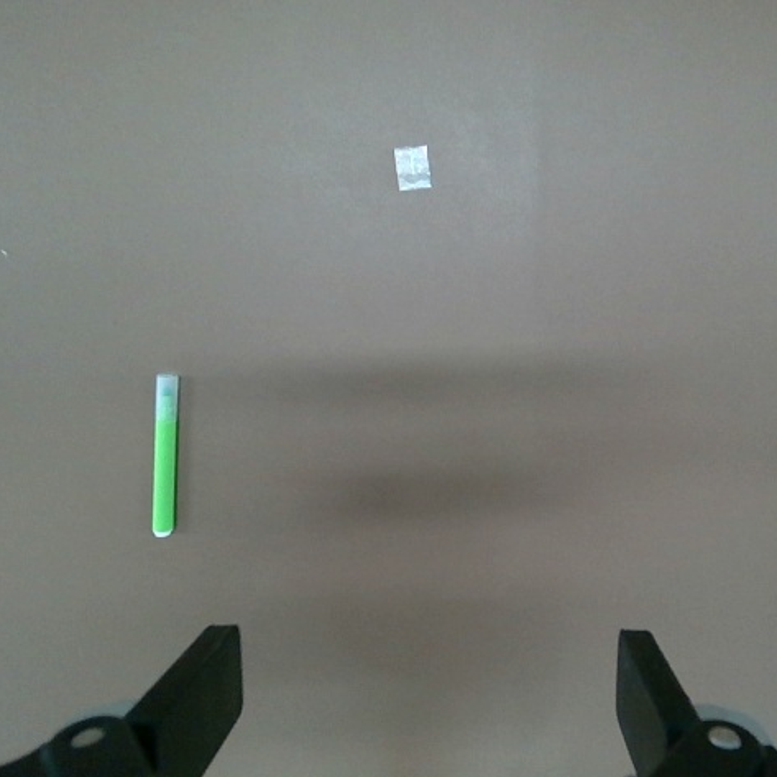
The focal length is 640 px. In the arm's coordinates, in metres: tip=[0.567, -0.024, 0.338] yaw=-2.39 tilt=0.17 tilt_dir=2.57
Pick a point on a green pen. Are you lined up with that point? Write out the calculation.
Green pen: at (165, 450)
Spot straight below the gripper: (438, 369)
Offset right in the image ≈ -0.217 m
Offset up in the image ≈ -0.058 m
Image right, in the arm's axes = (cos(yaw), sin(yaw)) = (cos(-2.39), sin(-2.39)) = (-0.731, -0.683)
Image up, in the arm's axes = (-sin(yaw), cos(yaw)) = (0.683, -0.731)
Move = offset right * image right + offset up * image up = -0.217 * (-0.731, -0.683) + (-0.058) * (0.683, -0.731) = (0.119, 0.191) m
Target = tip + move = (0.567, -0.024) + (0.119, 0.191) = (0.686, 0.167) m
Length of the move = sqrt(0.119^2 + 0.191^2) = 0.225 m
Lined up (within 0.02 m)? 0.225 >= 0.02, so no
